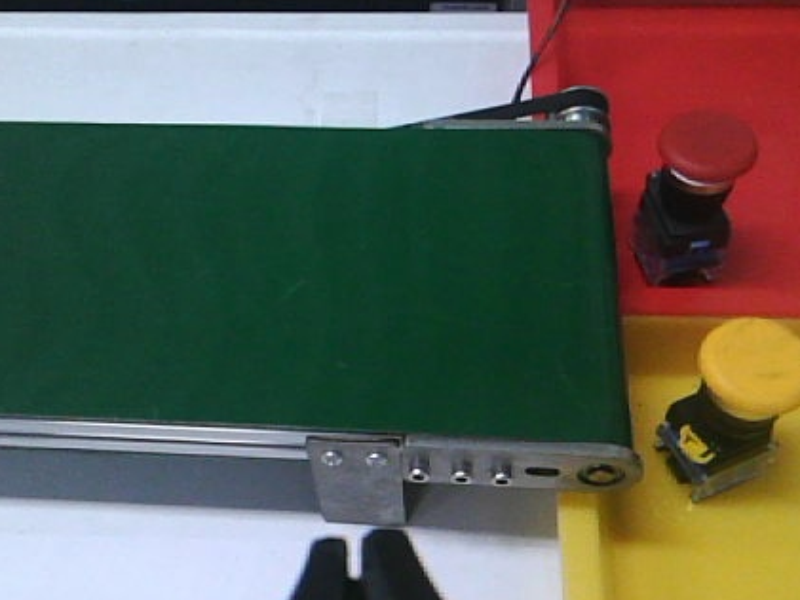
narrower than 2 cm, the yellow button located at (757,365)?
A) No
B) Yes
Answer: A)
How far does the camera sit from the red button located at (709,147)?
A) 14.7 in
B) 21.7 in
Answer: A)
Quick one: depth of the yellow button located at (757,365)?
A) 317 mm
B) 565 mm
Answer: A)
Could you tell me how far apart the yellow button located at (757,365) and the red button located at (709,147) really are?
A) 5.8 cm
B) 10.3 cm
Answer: B)
